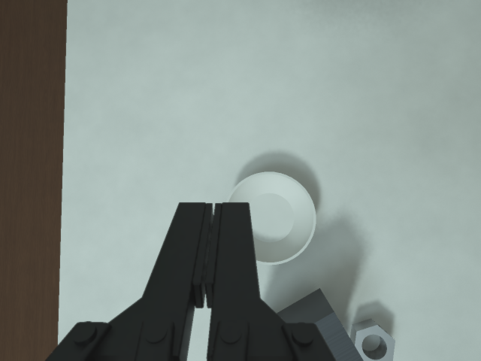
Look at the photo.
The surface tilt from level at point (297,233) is 47 degrees.
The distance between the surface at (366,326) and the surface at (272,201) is 137 millimetres.
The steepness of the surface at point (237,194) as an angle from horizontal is 54 degrees.
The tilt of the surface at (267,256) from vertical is 36 degrees.
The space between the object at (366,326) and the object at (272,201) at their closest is 81 millimetres.
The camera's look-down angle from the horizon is 80 degrees.
